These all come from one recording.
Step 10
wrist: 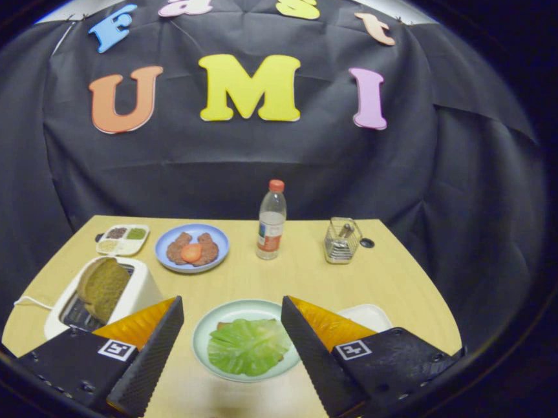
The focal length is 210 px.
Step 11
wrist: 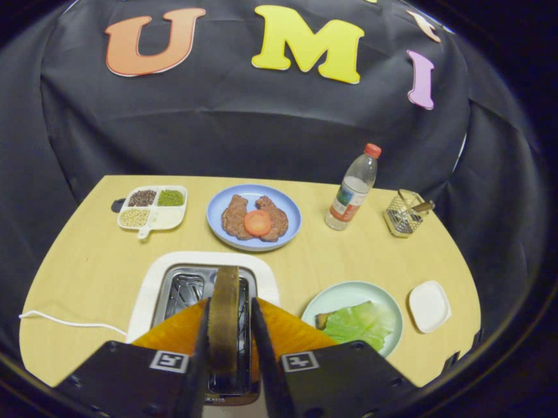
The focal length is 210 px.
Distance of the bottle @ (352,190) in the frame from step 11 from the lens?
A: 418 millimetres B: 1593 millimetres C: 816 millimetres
A
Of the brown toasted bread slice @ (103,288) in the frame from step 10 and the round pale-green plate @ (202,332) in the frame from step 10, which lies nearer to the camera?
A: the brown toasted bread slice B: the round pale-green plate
A
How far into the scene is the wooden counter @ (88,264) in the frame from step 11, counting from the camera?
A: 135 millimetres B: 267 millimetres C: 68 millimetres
B
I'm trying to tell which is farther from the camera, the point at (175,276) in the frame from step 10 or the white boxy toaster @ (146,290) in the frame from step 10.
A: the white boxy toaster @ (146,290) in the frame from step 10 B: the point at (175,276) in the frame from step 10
B
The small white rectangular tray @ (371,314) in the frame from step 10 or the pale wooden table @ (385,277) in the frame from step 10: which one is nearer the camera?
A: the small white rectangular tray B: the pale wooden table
A
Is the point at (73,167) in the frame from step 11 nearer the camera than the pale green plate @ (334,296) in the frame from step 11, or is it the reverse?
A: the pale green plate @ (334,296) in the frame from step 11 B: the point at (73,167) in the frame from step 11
A
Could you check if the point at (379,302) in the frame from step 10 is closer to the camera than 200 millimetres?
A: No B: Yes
A
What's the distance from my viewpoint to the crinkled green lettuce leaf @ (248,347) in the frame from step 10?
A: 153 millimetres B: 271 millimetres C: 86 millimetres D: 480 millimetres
B
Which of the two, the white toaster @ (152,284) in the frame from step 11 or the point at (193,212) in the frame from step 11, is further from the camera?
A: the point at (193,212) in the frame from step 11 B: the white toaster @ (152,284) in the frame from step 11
A
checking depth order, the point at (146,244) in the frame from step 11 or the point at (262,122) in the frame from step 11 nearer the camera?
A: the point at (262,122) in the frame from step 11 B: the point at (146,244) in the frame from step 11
B
